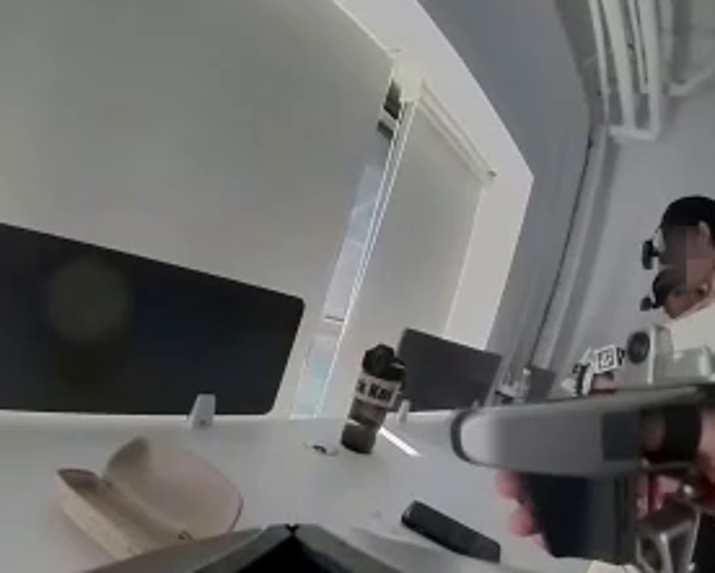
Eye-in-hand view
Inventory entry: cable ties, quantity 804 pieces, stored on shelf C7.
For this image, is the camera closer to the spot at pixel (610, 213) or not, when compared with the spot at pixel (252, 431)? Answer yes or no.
No.
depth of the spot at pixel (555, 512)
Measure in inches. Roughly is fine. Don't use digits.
Seven inches.
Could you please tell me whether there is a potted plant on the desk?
No, there isn't.
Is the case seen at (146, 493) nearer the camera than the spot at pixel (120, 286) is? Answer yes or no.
Yes.
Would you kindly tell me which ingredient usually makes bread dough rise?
Yeast
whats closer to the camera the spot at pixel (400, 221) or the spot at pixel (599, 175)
The spot at pixel (400, 221).
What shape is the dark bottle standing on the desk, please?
It is roughly cylindrical and upright.
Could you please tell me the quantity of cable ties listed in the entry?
804 pieces
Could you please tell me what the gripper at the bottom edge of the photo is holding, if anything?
It does not appear to be holding anything.
